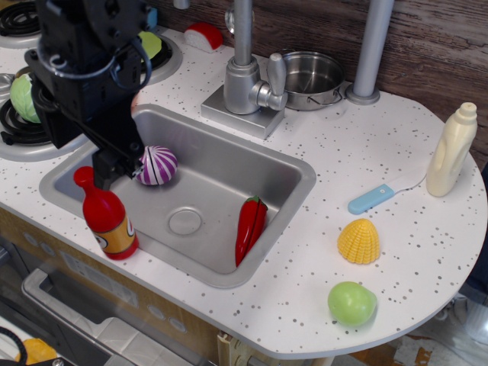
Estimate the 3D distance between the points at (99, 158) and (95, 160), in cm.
0.7
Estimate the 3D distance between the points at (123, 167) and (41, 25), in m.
0.098
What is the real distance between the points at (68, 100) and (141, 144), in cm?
4.9
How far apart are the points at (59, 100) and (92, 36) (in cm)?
7.1
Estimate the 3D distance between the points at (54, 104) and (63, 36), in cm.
9.6
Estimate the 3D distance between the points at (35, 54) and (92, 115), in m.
0.060
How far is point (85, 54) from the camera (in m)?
0.231
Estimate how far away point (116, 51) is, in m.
0.238
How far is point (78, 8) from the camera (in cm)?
21.7
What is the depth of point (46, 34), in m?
0.232
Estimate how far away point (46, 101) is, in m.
0.301
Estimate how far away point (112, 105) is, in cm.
28.8
